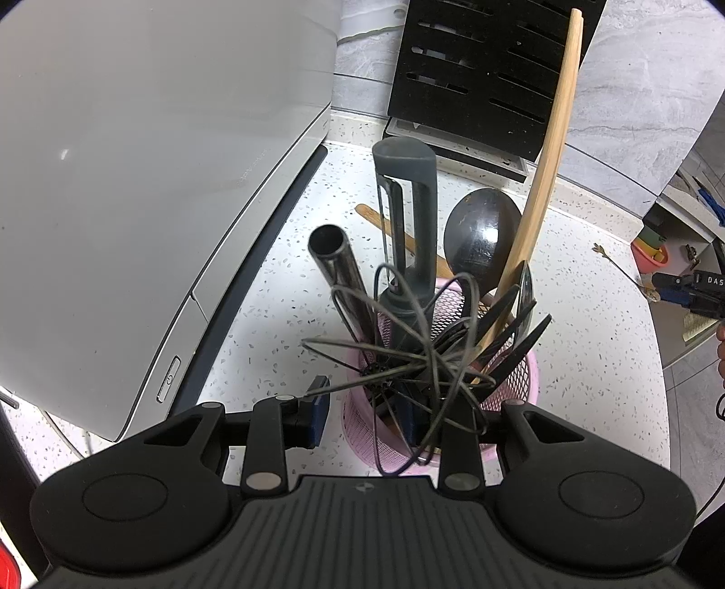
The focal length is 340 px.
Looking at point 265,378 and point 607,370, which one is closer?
point 265,378

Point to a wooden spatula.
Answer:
(376, 218)

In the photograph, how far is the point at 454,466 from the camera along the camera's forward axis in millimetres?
67

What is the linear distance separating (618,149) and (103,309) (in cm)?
49.8

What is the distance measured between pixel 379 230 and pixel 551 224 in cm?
22.7

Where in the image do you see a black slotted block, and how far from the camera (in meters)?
(490, 68), 0.240 meters

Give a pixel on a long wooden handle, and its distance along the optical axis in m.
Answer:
(553, 150), 0.108 m

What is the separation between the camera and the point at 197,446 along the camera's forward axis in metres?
0.07

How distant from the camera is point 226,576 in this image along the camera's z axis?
0.112 ft

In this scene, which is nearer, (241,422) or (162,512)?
(162,512)

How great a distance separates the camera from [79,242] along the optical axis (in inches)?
3.33

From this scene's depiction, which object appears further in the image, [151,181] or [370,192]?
[370,192]

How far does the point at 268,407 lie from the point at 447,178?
14.32 inches

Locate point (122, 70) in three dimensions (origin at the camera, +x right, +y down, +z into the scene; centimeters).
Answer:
(-8.2, -7.8, 7.1)

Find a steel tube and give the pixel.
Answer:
(335,267)

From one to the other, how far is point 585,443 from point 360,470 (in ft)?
0.54

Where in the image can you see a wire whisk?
(408, 358)

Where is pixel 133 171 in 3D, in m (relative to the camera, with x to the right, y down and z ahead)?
(-0.090, -0.051, 0.102)

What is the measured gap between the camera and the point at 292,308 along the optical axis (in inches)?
10.26

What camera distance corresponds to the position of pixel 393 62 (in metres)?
0.30

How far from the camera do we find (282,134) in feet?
0.80

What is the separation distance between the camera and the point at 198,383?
0.703 ft

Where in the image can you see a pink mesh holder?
(521, 385)
